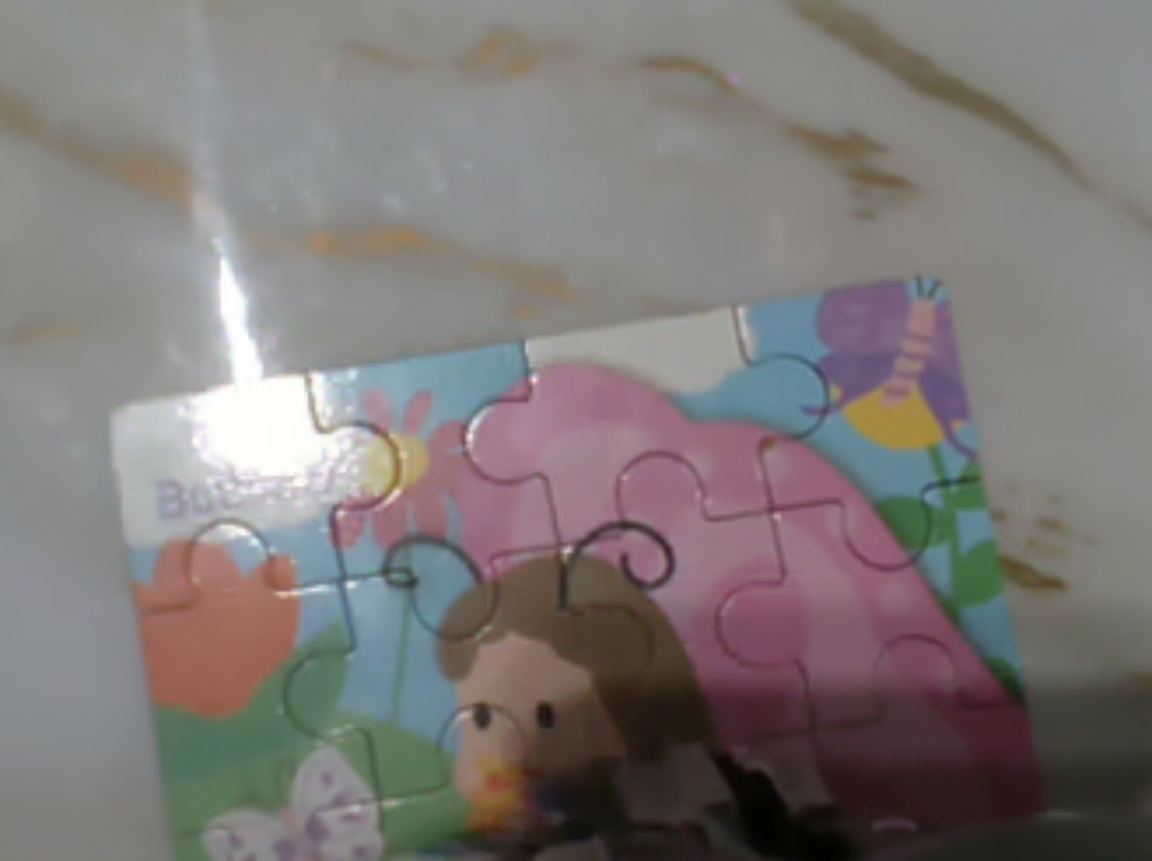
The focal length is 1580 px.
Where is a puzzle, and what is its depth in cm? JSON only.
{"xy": [537, 558], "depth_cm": 22.1}
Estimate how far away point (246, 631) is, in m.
0.220
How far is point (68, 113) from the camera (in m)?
0.227
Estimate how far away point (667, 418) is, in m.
0.223
